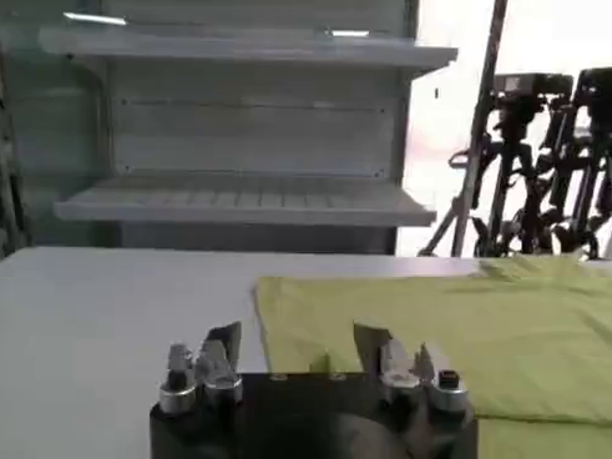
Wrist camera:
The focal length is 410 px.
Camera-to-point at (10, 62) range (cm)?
about 76.0 cm
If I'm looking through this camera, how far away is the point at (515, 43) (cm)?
about 144.1 cm
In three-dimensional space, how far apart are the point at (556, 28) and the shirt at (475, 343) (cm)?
about 150.7 cm
